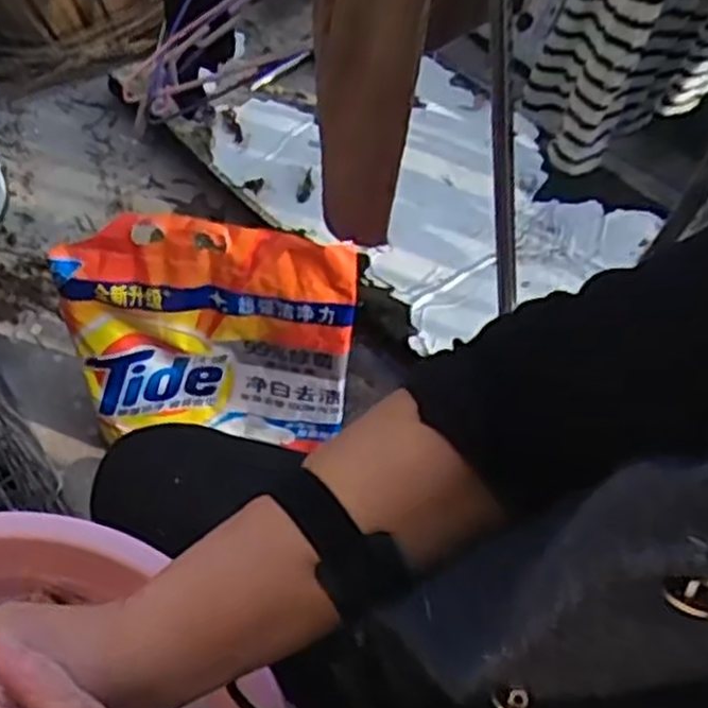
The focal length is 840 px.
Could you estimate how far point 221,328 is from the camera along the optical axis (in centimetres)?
93.3

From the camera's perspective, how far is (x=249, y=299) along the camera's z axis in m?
0.895

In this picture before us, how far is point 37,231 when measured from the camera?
1.341 m

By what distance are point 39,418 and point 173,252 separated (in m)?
0.414

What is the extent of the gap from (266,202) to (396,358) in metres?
0.327

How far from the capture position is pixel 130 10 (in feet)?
4.808

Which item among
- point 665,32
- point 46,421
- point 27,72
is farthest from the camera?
point 27,72

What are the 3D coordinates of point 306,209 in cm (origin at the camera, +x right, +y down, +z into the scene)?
(-8.3, -22.2, 131.9)

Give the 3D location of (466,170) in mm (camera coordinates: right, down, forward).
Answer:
(163, -289, 1414)

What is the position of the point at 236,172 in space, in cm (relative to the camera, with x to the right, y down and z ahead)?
(-19.8, -29.3, 136.3)

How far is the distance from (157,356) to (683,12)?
60.3 centimetres

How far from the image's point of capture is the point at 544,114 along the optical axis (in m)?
0.816

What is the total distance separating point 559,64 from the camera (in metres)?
0.765

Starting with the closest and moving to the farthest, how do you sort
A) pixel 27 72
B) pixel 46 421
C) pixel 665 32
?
1. pixel 665 32
2. pixel 46 421
3. pixel 27 72

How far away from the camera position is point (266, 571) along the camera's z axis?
0.369 metres

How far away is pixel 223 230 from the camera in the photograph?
33.44 inches

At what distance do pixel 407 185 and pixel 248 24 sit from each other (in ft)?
1.486

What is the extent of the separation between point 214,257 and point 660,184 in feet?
2.804

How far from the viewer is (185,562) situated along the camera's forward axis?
37.5cm

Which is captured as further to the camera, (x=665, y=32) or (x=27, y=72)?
(x=27, y=72)

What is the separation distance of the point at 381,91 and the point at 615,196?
657 millimetres

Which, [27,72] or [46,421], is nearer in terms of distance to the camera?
[46,421]
